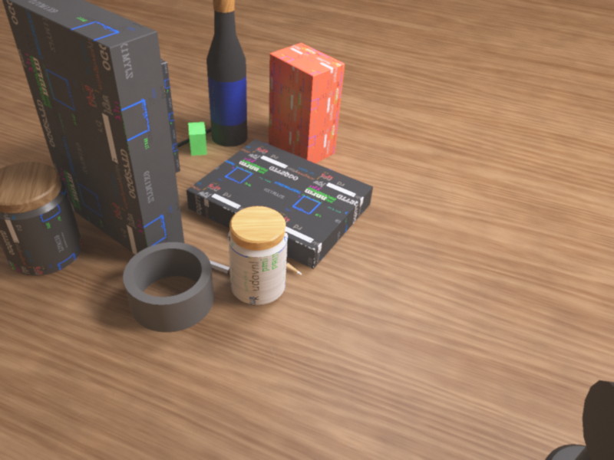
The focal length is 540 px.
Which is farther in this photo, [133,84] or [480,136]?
[480,136]

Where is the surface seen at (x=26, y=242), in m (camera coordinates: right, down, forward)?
(-0.320, 0.014, 0.616)

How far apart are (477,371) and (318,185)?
32.8 centimetres

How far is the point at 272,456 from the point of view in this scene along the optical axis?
509 millimetres

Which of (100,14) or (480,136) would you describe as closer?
(100,14)

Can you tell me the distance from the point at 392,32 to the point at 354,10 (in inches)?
6.19

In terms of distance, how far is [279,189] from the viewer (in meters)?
0.76

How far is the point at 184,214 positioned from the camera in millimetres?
760

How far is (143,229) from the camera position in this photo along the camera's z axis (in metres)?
0.64

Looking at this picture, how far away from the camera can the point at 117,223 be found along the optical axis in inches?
26.77

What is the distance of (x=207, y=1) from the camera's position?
1376 mm

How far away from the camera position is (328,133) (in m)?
0.85

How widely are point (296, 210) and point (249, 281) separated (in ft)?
0.49

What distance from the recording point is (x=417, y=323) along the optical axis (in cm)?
63.8

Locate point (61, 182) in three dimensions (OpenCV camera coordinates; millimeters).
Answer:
(-291, -56, 641)

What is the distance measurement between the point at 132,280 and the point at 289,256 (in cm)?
20.2

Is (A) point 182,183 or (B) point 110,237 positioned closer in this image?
(B) point 110,237

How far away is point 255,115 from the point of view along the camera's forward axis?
0.97 metres

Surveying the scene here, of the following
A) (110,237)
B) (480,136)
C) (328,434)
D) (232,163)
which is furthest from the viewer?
(480,136)

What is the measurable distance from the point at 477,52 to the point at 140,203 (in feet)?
3.05

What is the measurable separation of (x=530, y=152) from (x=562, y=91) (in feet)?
0.91

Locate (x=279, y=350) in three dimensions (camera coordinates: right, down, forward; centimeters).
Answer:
(-3.0, 13.4, 59.8)

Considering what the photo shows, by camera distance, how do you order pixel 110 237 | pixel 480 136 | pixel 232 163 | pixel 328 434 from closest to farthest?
1. pixel 328 434
2. pixel 110 237
3. pixel 232 163
4. pixel 480 136
